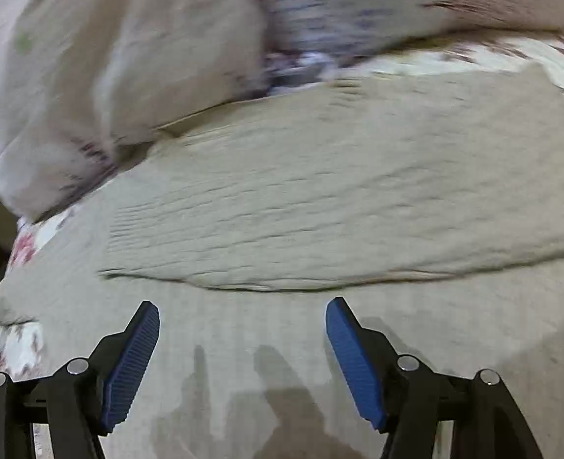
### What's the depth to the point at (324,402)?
14.0 centimetres

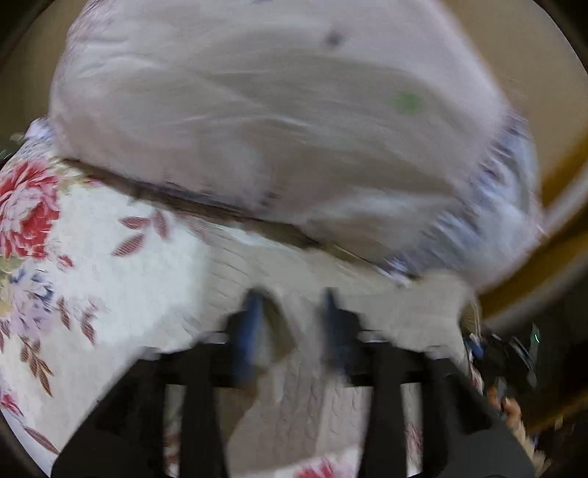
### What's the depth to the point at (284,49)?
12.1 centimetres

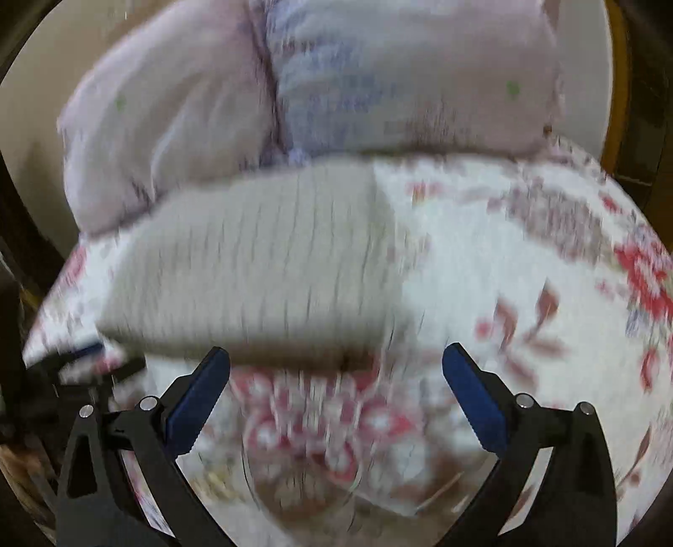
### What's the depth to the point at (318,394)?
15.1 centimetres

